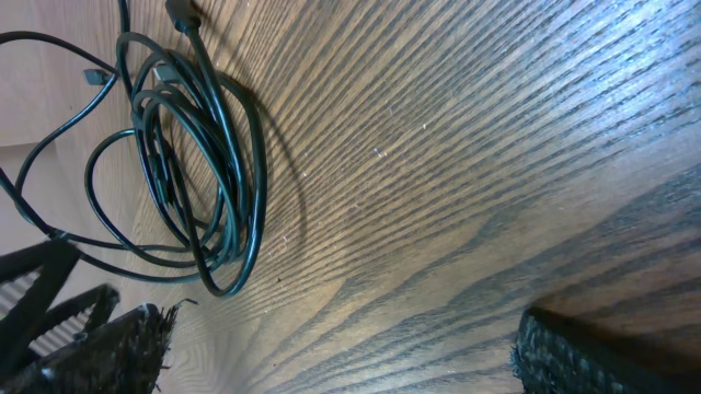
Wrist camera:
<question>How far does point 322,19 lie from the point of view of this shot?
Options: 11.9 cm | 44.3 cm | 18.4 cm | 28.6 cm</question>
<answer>11.9 cm</answer>
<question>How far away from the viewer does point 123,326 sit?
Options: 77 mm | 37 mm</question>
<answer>77 mm</answer>
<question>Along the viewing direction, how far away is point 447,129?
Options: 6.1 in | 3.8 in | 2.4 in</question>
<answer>3.8 in</answer>
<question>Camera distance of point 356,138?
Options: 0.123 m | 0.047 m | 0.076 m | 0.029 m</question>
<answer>0.123 m</answer>
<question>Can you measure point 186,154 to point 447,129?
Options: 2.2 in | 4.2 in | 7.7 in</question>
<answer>7.7 in</answer>
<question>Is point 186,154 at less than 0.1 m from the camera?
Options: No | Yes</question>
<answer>No</answer>
